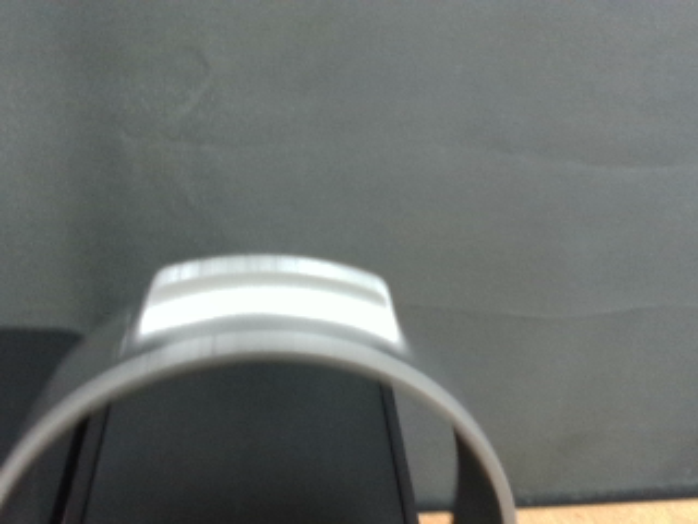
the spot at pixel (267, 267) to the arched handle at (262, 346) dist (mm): 18
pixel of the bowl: No bowl in view
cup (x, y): Not in view
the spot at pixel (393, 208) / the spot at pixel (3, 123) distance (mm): 242
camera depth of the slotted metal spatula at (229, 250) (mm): No slotted metal spatula visible
